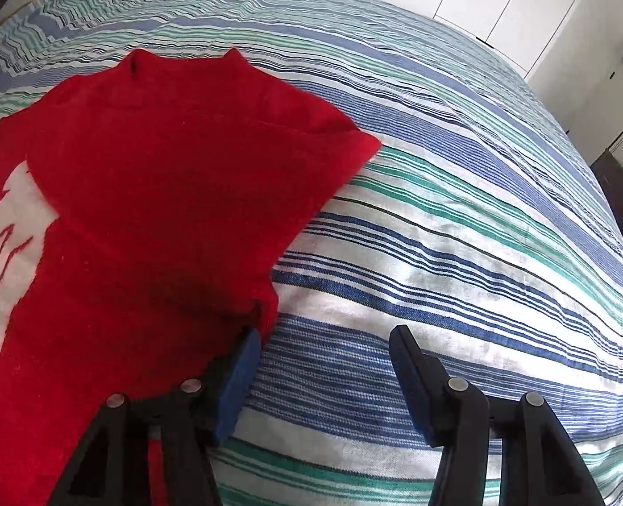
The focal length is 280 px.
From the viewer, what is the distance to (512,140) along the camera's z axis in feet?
0.68

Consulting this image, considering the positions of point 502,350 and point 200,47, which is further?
point 200,47

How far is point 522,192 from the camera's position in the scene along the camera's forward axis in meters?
0.16

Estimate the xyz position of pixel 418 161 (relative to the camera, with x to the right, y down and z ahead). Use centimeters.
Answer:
(6.5, -5.6, 15.3)

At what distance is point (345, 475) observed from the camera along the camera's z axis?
0.07 m

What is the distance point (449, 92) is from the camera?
0.757 ft

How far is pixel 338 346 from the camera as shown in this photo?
9.7cm

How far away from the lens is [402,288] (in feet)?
0.36

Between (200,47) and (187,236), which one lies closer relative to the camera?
(187,236)

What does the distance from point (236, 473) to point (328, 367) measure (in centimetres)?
5.3

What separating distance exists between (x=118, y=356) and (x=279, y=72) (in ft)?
0.72

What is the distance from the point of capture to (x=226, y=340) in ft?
0.32

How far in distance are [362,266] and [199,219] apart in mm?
72

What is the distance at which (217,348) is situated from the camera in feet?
0.31

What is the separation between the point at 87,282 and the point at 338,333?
0.11m

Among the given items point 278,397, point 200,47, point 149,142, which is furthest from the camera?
point 200,47

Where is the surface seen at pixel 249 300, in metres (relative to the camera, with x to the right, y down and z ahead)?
(-0.024, 0.018, 0.102)

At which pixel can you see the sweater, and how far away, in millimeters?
(141, 203), 111 millimeters
